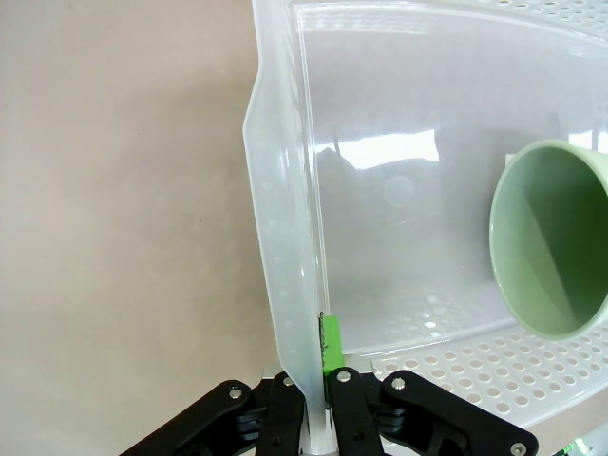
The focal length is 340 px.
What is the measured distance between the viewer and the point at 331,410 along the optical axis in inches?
3.48

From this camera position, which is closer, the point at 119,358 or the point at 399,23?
the point at 399,23

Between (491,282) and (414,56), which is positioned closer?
(414,56)

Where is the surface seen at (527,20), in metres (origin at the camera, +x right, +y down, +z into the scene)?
(0.119, -0.113, 0.129)

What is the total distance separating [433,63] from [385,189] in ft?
0.218

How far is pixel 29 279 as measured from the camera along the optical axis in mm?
172

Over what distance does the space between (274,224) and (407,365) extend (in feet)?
0.444

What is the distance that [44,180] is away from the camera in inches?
6.04

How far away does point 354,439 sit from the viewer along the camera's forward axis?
0.073 metres

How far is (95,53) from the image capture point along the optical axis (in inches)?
5.29

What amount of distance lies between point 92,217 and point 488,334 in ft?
0.780

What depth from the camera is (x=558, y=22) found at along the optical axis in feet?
0.417

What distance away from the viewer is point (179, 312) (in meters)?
0.181

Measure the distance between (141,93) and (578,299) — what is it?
0.253 metres

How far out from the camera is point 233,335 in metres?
0.186

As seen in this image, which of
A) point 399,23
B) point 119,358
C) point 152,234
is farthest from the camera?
point 119,358

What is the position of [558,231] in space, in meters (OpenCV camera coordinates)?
(0.147, -0.001, 0.161)

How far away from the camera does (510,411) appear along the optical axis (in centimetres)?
13.2

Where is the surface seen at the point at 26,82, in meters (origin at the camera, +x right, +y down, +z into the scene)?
(-0.157, -0.085, 0.134)

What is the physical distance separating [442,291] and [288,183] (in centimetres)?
13.3

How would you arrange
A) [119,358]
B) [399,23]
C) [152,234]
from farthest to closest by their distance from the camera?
[119,358] → [152,234] → [399,23]

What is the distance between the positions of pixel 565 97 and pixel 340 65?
13.2 centimetres
